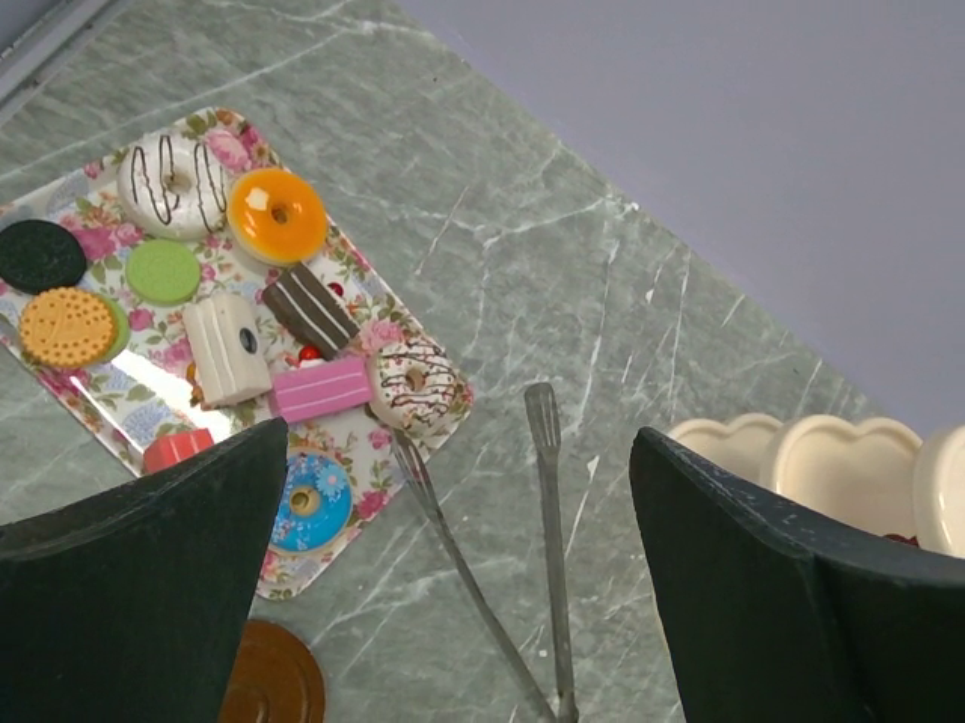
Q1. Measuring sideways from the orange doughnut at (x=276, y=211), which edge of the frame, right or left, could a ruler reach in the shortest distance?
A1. left

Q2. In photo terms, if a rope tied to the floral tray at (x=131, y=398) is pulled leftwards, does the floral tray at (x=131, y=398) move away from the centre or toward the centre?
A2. away from the centre

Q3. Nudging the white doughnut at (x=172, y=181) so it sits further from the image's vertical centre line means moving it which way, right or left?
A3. left

